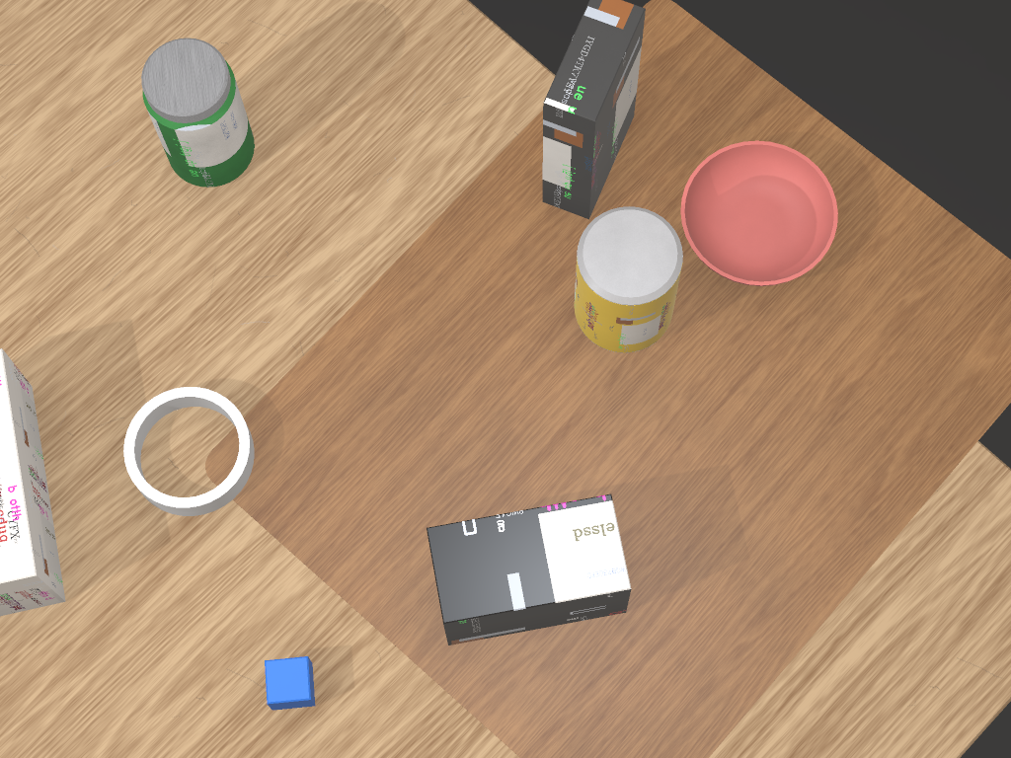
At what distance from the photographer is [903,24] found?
2.269 metres

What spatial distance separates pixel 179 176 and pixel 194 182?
0.016 metres

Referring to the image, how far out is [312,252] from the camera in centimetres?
148.0

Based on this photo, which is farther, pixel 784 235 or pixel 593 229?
pixel 784 235

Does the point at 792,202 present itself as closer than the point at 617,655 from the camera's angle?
No

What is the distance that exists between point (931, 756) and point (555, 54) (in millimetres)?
1136

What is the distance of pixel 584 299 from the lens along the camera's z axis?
1387mm

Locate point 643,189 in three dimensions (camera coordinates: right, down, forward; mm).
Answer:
(105, -146, 1492)

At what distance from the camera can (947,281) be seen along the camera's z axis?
1465mm

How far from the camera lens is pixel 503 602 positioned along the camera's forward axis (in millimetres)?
1311

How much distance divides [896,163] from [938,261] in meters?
0.769

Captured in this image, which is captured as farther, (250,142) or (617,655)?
(250,142)

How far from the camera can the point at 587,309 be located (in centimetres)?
139.6

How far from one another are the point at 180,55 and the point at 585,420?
0.395m

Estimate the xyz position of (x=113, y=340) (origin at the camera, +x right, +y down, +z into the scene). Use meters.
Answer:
(-0.294, -0.029, 1.460)

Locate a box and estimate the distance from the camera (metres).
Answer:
[590, 105], 1.326 metres

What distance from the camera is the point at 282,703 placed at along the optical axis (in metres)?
1.346

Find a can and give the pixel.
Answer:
(627, 278)

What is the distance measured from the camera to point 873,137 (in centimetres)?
222.4
